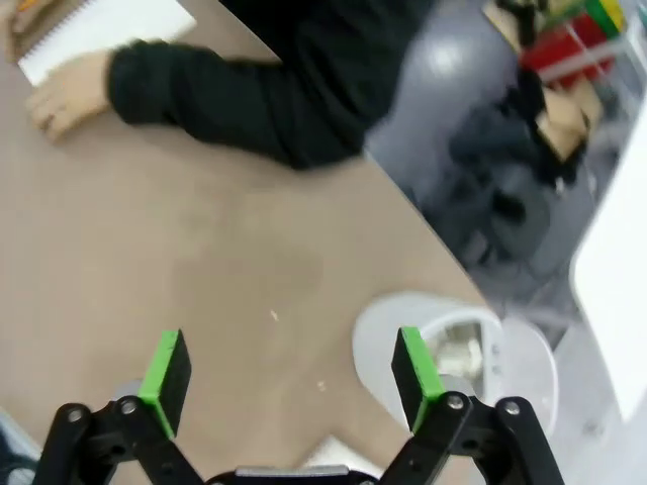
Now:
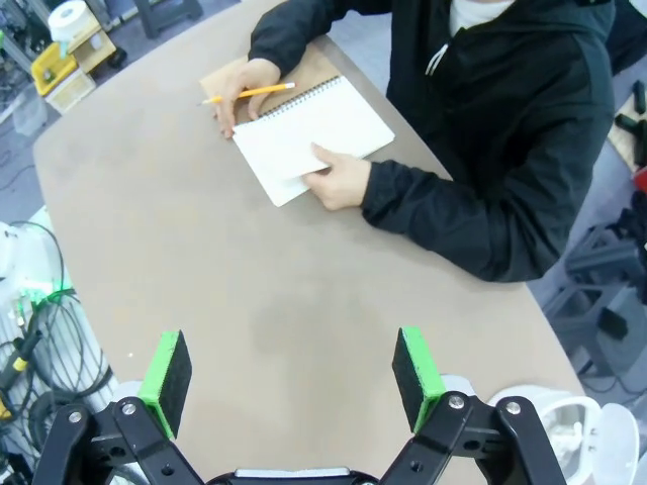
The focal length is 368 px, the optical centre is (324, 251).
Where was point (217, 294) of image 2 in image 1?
[25, 253]
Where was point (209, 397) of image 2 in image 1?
[48, 372]
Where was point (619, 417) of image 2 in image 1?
[525, 338]
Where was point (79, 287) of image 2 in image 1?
out of view
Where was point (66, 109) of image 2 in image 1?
out of view
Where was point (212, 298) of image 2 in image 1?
[21, 259]
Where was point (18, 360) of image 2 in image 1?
out of view
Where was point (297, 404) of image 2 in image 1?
[133, 361]
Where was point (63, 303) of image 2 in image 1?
out of view
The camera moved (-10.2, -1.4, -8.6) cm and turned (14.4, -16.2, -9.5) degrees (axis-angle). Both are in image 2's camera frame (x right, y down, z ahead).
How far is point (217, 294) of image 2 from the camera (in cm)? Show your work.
Same point in image 1: (25, 253)
Lens distortion: too large to triangulate
Depth by eye ≈ 49.9 cm
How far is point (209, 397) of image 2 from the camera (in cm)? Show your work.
Same point in image 1: (48, 372)
Lens distortion: too large to triangulate
Depth by eye ≈ 47.0 cm
